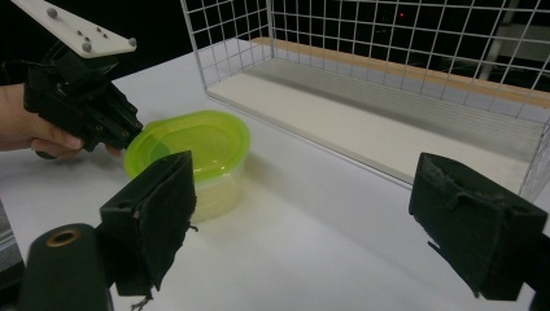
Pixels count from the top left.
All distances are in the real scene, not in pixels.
Measured point to point, point (148,21) and point (314,254) are 72.9cm apart.
Comparing point (353,99) and point (322,144), the more distant object is point (353,99).
Of point (148,21) and point (334,171), the one sitting further away is point (148,21).
Point (334,171) and point (322,144) are 4.0cm apart.
In this image, the depth of point (314,254) is roughly 21.6cm.
For point (100,150) versus point (77,48), the deeper object is point (100,150).
The estimated distance from point (100,150) to point (353,99) is 32.8cm.
